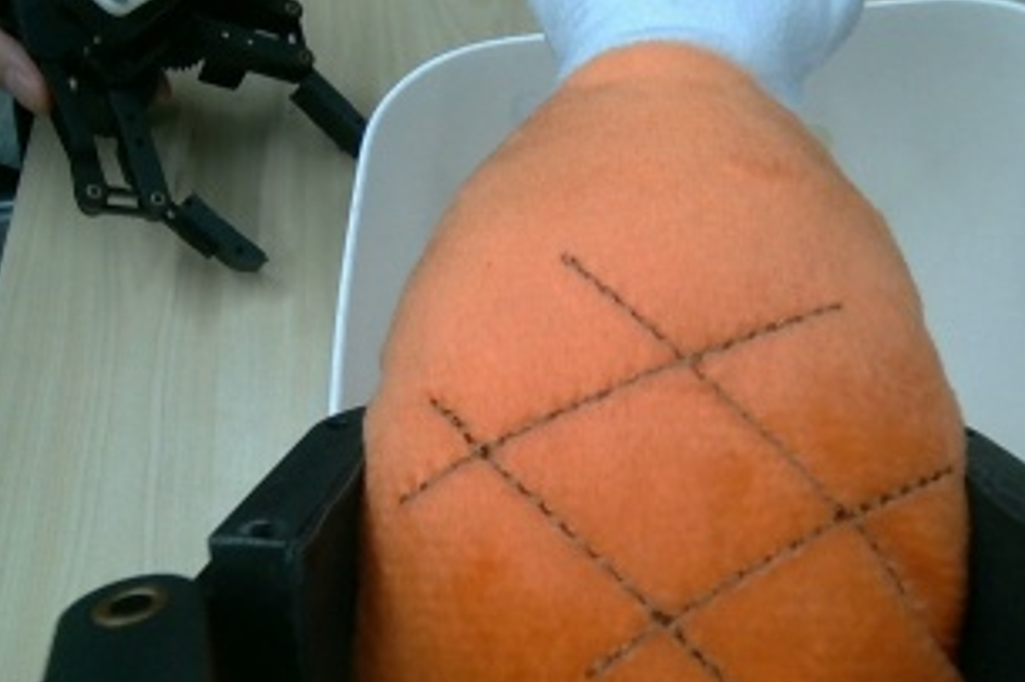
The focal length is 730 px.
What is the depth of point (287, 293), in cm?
33.2
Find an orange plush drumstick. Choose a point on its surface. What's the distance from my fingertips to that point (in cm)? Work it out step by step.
Where the fingertips would meet: pixel (621, 438), depth ≈ 11.2 cm
Orange plush drumstick: pixel (660, 482), depth ≈ 6.7 cm
Ahead = object depth - fingertip depth = 6.7 - 11.2 = -4.5 cm
Right of the fingertips ≈ 0.0 cm
Down from the fingertips ≈ 0.1 cm
Distance = √(ahead² + right² + down²) = √((-4.5)² + 0.0² + 0.1²) = 4.5 cm
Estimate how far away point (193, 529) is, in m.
0.283
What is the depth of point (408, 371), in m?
0.077
